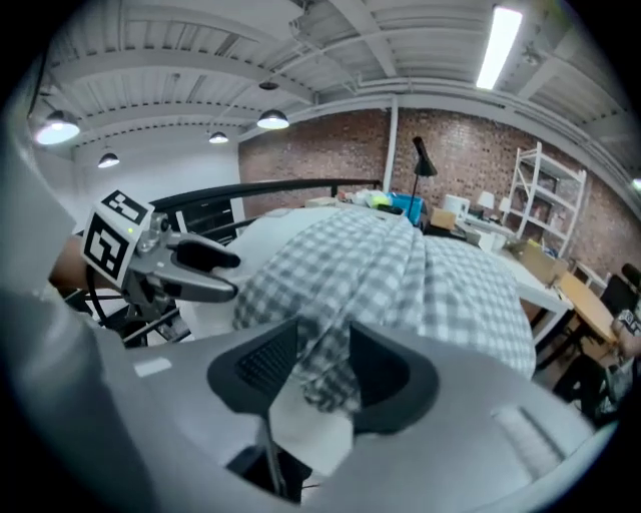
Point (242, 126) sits 446.9 centimetres from the camera.
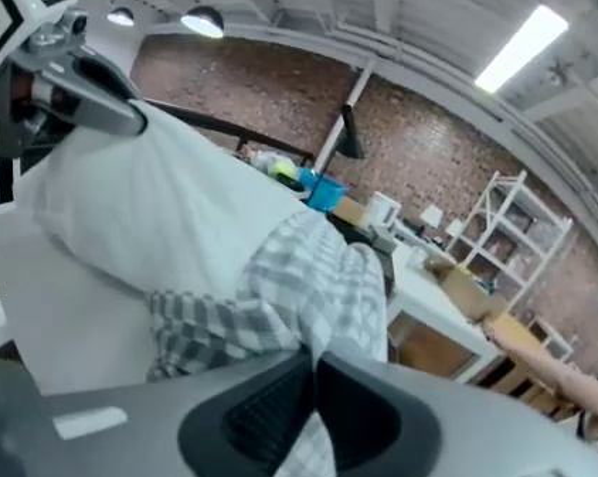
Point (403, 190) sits 264.2 centimetres from the camera.
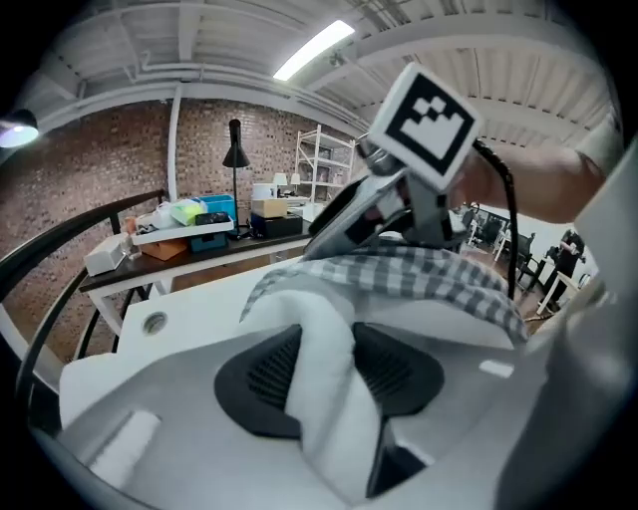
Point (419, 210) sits 10.3 centimetres from the camera.
